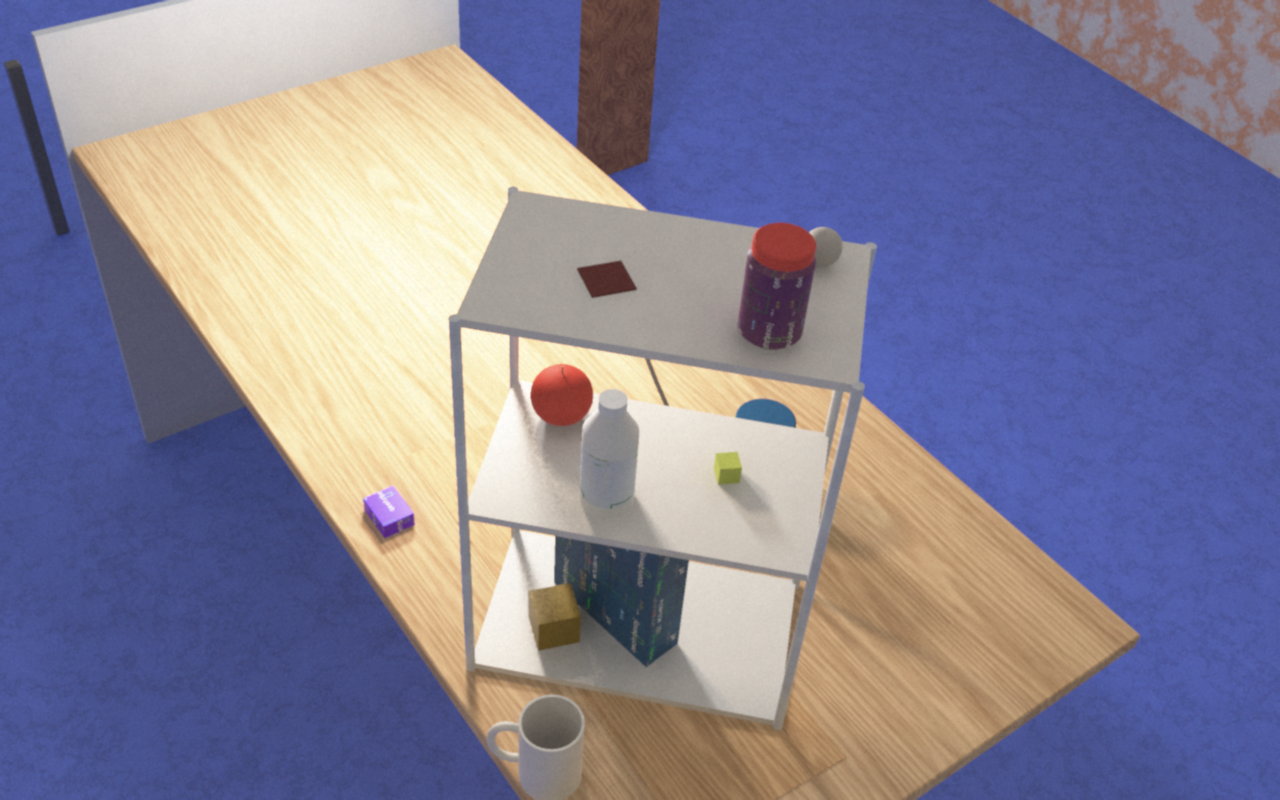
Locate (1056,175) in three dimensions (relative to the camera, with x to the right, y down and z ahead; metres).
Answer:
(1.231, -0.663, 3.882)

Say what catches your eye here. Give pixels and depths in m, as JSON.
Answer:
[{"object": "mug", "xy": [546, 732], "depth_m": 1.509}, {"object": "cube", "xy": [727, 468], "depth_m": 1.450}]

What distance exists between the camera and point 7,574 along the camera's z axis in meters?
2.593

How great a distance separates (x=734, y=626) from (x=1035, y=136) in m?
2.834

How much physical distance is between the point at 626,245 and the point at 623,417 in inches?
6.89

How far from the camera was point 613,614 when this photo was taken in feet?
5.282

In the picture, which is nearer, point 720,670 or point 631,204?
point 720,670

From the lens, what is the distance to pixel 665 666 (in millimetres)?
1612

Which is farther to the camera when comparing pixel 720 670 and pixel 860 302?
pixel 720 670

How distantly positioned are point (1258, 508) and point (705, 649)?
6.037 ft

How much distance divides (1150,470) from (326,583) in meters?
1.844

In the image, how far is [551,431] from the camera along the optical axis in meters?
1.511

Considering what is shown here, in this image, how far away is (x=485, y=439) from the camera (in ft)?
6.206

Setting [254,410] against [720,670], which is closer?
[720,670]

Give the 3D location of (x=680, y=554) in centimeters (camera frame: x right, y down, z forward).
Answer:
(4.3, 16.4, 139.4)

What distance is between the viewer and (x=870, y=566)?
1.764 meters

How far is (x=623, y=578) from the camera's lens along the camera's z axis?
1.549m

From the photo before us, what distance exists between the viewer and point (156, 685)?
2429mm
